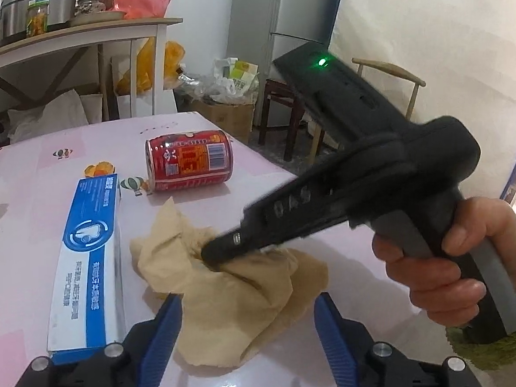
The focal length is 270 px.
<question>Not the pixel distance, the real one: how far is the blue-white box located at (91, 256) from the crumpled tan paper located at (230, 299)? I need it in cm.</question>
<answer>Around 10.2 cm</answer>
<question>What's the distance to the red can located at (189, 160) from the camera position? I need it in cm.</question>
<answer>Around 26.6 cm</answer>
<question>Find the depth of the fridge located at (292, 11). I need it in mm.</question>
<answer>Around 1326 mm</answer>
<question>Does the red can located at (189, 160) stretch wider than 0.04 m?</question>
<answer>Yes</answer>
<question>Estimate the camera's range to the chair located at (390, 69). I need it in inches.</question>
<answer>Around 42.3 in</answer>
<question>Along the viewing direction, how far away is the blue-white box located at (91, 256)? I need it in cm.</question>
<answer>Around 16.4 cm</answer>
